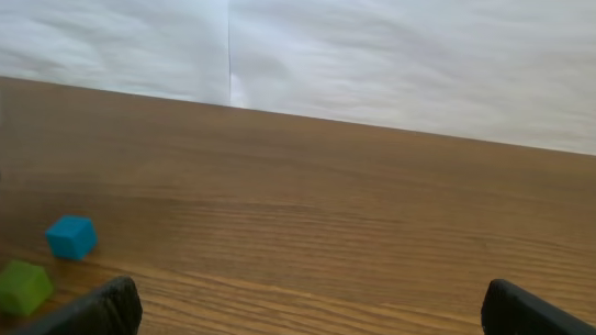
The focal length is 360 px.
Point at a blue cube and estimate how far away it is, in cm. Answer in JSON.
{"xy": [70, 235], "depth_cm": 31.2}
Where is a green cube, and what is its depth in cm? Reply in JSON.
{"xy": [19, 290], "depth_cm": 25.7}
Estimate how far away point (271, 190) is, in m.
0.438
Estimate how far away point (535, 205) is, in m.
0.456
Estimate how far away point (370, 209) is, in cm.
42.2
